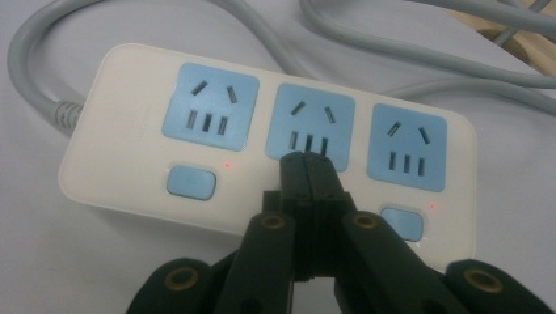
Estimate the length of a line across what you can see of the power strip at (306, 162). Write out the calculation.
True span ≈ 16.3 cm
Opposite edges: (81, 117), (475, 197)
Span in pixels = √((475 - 81)² + (197 - 117)²) = 402 px
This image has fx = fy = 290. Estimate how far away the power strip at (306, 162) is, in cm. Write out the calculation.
Distance from the camera = focal length × true span / span in pixels = 290 × 16.3 / 402 = 11.8 cm
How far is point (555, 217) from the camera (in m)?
0.151
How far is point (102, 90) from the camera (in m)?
0.115
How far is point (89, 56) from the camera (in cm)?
15.0
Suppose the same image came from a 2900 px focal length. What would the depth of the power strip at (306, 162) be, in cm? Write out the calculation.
Distance from the camera = focal length × true span / span in pixels = 2900 × 16.3 / 402 = 117.6 cm
